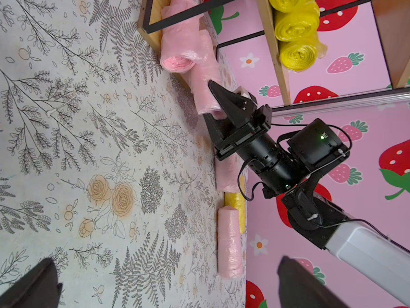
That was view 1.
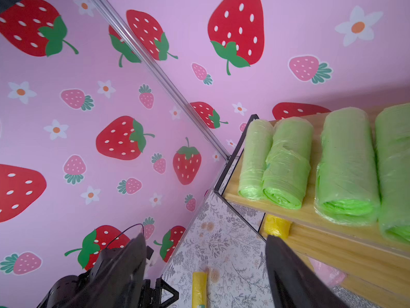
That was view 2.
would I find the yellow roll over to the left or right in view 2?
right
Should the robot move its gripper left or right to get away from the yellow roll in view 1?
left
